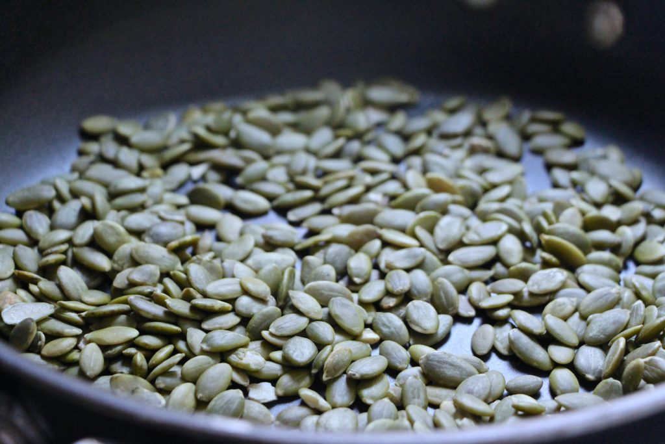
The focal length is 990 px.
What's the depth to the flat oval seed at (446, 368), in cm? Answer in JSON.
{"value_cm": 23.0}
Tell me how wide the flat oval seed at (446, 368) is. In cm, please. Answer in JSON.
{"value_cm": 0.8}
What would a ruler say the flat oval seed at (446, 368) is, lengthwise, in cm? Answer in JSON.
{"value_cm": 1.3}
